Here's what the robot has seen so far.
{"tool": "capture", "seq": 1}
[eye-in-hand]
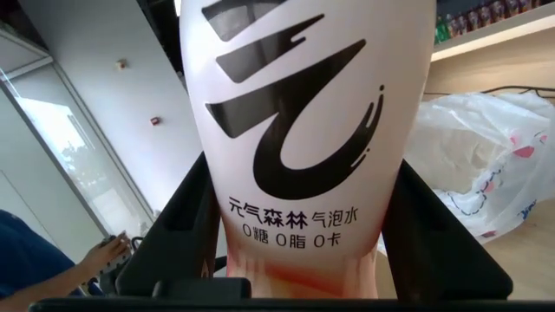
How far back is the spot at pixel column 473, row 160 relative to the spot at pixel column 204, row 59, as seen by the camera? ~418 mm
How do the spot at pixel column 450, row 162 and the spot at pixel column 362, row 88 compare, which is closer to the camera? the spot at pixel column 362, row 88
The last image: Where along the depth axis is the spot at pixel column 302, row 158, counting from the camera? ~68 mm
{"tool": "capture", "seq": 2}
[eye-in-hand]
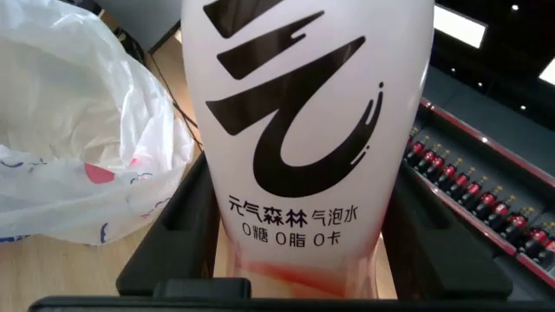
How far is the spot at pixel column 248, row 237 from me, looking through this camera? ~84 mm
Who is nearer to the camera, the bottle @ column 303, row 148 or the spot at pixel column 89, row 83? the bottle @ column 303, row 148
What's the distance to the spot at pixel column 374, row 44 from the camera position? ~57 mm
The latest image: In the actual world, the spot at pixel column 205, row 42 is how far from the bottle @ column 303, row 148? ~32 mm
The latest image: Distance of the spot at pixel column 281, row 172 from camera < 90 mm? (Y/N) Y
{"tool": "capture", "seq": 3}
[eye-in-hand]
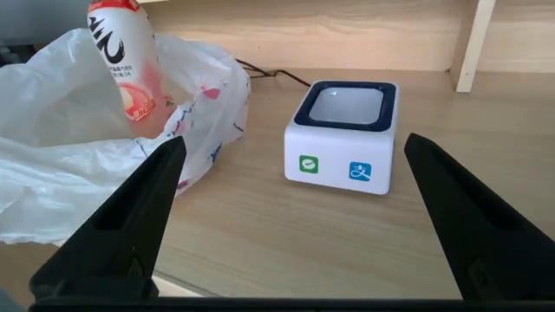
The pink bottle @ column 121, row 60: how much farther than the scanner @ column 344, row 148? ~77 mm
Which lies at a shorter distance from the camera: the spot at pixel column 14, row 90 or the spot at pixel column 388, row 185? the spot at pixel column 388, row 185
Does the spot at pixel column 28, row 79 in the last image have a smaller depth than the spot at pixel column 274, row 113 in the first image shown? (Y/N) N
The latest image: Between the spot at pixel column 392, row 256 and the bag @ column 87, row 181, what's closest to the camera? the spot at pixel column 392, row 256
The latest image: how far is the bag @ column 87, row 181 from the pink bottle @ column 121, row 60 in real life ~157 mm
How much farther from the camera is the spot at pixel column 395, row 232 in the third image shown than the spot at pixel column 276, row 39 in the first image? 163 mm
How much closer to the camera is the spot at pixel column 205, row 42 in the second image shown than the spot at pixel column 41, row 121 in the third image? 261 mm
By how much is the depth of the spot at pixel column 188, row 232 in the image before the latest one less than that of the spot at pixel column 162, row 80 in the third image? 291 mm
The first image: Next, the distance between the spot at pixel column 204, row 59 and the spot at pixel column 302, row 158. ~32 mm
